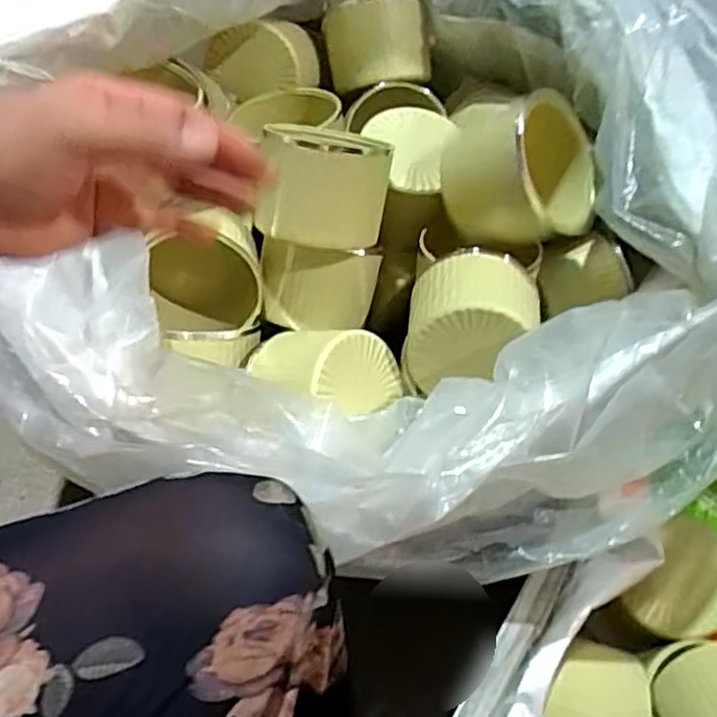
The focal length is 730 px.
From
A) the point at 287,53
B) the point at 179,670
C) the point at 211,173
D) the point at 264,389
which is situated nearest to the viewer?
the point at 179,670

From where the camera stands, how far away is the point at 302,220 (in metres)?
0.570

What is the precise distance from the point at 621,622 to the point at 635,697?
9.0 centimetres

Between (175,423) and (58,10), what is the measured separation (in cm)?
28.8

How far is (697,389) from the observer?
50.6 cm

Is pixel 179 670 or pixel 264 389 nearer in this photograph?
pixel 179 670

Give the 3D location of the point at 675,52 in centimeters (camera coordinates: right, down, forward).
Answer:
(25.0, -24.1, 57.2)

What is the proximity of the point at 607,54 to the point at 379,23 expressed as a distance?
25.3 cm

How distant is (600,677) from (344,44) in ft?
2.290

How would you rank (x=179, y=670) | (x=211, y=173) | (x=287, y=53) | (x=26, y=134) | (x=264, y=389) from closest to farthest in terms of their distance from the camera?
(x=26, y=134)
(x=179, y=670)
(x=211, y=173)
(x=264, y=389)
(x=287, y=53)

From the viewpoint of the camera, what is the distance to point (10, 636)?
0.319 metres

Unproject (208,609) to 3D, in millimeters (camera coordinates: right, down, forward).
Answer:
(-66, 110, 319)

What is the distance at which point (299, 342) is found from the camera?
1.929 ft

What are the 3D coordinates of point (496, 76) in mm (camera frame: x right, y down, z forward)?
(149, -305, 787)

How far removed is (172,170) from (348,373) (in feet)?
0.766

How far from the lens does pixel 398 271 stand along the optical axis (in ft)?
2.243

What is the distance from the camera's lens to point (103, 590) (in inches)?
12.77

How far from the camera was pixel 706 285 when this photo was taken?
524mm

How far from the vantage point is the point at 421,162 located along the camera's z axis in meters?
0.665

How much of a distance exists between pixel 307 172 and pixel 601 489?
0.310 metres

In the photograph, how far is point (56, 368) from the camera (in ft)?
1.378

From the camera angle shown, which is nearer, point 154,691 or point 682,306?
point 154,691

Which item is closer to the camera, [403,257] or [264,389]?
[264,389]
